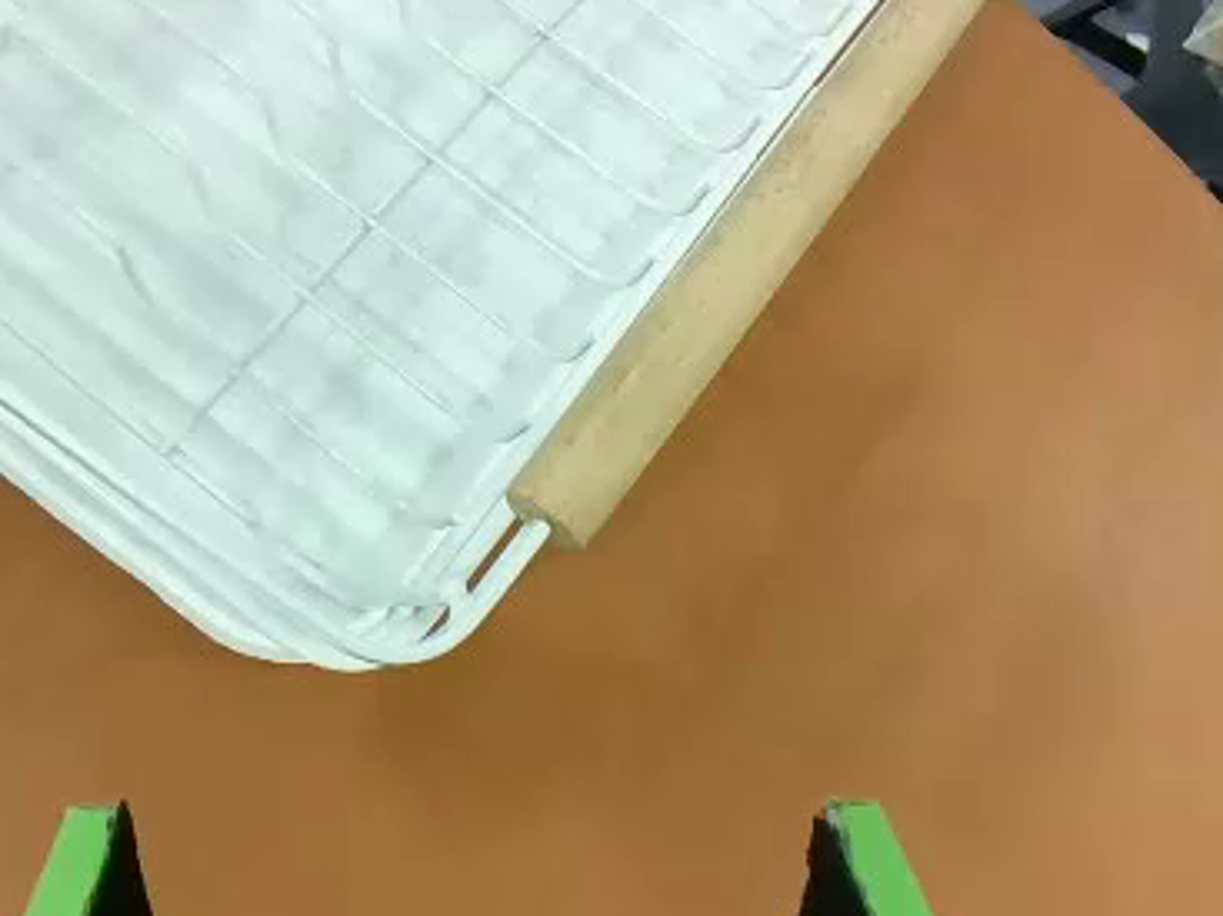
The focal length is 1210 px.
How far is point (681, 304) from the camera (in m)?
0.163
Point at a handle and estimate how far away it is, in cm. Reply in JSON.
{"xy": [711, 301], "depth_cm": 16.3}
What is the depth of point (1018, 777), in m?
0.321
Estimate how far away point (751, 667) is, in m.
0.312
